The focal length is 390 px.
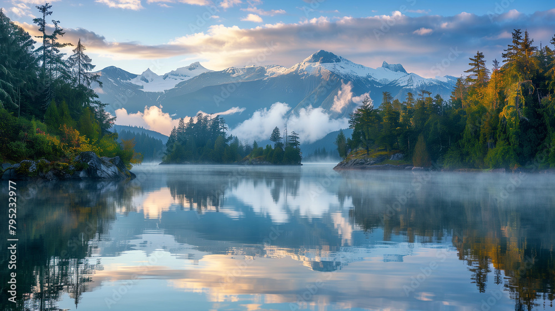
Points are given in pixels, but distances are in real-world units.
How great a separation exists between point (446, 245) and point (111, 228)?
14414 millimetres

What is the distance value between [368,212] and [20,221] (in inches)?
732

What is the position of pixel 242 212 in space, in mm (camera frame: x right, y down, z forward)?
(-2194, 3576, 24031)

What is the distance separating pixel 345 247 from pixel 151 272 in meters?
6.98

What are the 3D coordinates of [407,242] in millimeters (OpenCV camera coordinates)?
(5072, 3421, 15109)

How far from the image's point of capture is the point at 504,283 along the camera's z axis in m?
9.96

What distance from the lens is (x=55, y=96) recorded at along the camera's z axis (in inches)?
2849

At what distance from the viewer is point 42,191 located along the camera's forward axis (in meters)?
35.4

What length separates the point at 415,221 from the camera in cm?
2028

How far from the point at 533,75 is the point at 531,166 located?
18.0 m

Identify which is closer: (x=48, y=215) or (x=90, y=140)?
(x=48, y=215)

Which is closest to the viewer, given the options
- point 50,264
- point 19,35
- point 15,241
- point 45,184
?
point 50,264

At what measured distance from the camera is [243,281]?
10188mm

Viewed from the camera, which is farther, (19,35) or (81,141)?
(19,35)

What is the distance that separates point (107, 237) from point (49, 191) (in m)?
24.4

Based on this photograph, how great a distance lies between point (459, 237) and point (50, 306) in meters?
14.6

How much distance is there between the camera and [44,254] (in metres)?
12.6

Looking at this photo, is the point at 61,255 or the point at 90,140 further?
the point at 90,140

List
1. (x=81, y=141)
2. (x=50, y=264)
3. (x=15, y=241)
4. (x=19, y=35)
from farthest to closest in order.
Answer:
1. (x=19, y=35)
2. (x=81, y=141)
3. (x=15, y=241)
4. (x=50, y=264)

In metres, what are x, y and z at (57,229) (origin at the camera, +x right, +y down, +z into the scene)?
(-9.52, 3.21, 16.73)

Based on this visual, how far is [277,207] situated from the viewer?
26469 millimetres

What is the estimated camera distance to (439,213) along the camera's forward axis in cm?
2308

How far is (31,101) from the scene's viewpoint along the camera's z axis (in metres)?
71.2
